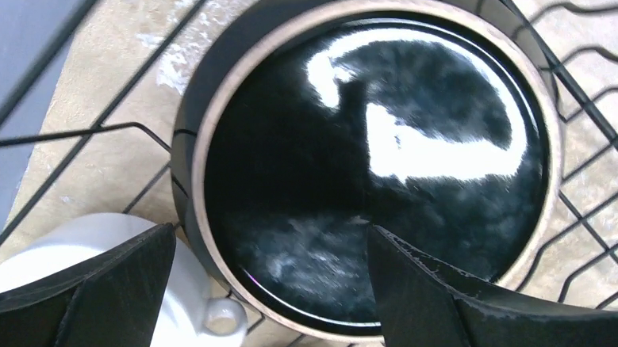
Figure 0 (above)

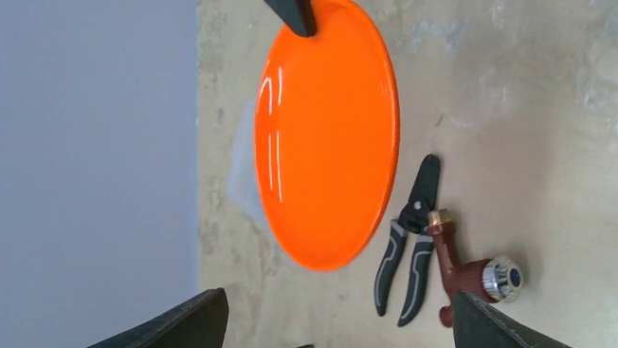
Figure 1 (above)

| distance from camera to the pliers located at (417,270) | 16 inches. |
